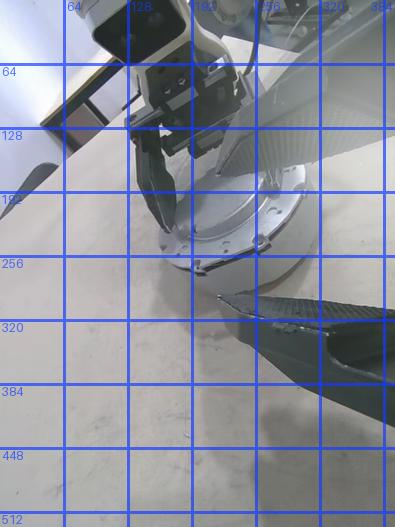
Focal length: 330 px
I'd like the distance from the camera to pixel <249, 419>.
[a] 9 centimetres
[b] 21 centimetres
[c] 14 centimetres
[c]
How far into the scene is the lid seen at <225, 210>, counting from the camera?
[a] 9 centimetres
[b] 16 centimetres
[b]
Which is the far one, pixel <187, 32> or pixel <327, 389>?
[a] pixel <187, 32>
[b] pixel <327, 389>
[a]
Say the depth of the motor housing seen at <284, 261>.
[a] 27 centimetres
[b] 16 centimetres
[b]
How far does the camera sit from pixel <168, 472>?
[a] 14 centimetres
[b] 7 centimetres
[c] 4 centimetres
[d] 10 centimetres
[a]
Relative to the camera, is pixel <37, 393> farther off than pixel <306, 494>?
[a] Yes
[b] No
[a]
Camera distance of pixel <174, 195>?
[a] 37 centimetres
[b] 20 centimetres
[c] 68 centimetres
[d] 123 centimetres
[b]
